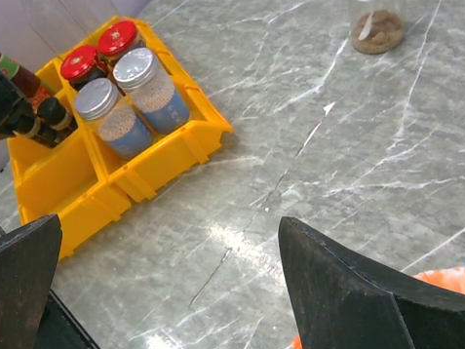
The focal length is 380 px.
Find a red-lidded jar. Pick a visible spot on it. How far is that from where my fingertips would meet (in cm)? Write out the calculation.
Where the fingertips would meet: at (166, 224), depth ≈ 14.9 cm
Red-lidded jar: at (122, 37), depth ≈ 54.4 cm
Ahead = object depth − fingertip depth = 54.4 − 14.9 = 39.5 cm
Right of the fingertips ≈ -7.8 cm
Down from the fingertips ≈ -21.8 cm
Straight-line distance = √(ahead² + right² + down²) = √(39.5² + (-7.8)² + (-21.8)²) = 45.8 cm
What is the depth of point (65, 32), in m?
0.616
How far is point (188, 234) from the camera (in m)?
0.495
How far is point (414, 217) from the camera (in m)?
0.388
